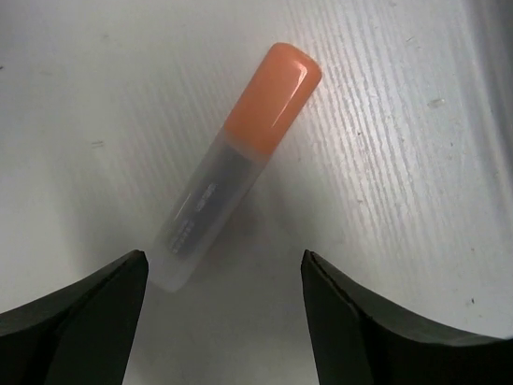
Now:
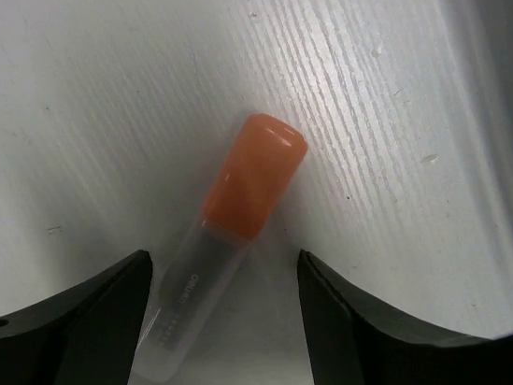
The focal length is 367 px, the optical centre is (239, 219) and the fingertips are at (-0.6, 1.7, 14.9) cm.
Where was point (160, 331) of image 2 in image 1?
[175, 238]
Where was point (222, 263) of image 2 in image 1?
[238, 176]
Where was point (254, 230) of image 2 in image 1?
[270, 147]
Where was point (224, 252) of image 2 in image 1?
[241, 167]
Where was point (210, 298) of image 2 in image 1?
[223, 212]
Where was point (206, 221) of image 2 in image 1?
[226, 134]
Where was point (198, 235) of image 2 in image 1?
[218, 147]
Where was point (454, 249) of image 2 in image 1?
[455, 190]
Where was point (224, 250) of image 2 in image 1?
[241, 166]
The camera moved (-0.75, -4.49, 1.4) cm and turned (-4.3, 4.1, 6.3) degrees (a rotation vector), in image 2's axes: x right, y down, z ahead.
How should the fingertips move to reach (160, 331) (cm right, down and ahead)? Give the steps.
In image 1: (175, 238)
Lens distortion: small
With the camera's turn undone = (175, 238) rotated by (4.3, -4.1, -6.3) degrees = (149, 219)
Disparity in y = 219 - 331 = -112 px
Pixels from centre = 219 - 219 = 0 px
Depth = (focal length × move down - pixels from centre × move ahead) / disparity = (367 × (-4.49) - 0 × 1.4) / (-112) = (-1647.83 - 0) / (-112) = -1647.83 / (-112) = 14.7 cm
Right of the camera = (x - centre x) × depth / focal length = (160 - 239) × 14.7 / 367 = -3.2 cm
Down from the camera = (y - centre y) × depth / focal length = (331 - 219) × 14.7 / 367 = 4.5 cm
Offset = (right, down, depth) - fingertips = (-3.2, 4.5, 14.7) - (-0.6, 1.7, 14.9) = (-2.6, 2.8, -0.2) cm
Is that point where the fingertips would close? maybe
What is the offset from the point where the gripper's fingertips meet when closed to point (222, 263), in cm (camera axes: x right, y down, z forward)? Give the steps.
In image 1: (238, 176)
Lens distortion: small
With the camera's turn undone = (238, 176) rotated by (4.3, -4.1, -6.3) degrees = (205, 149)
Disparity in y = 149 - 263 = -114 px
Pixels from centre = 149 - 219 = -70 px
Depth = (focal length × move down - pixels from centre × move ahead) / disparity = (367 × (-4.49) - (-70) × 1.4) / (-114) = (-1647.83 - (-98)) / (-114) = -1549.83 / (-114) = 13.6 cm
Right of the camera = (x - centre x) × depth / focal length = (222 - 239) × 13.6 / 367 = -0.6 cm
Down from the camera = (y - centre y) × depth / focal length = (263 - 219) × 13.6 / 367 = 1.6 cm
Offset = (right, down, depth) - fingertips = (-0.6, 1.6, 13.6) - (-0.6, 1.7, 14.9) = (0.0, -0.1, -1.3) cm
Is that point where the fingertips would close? maybe
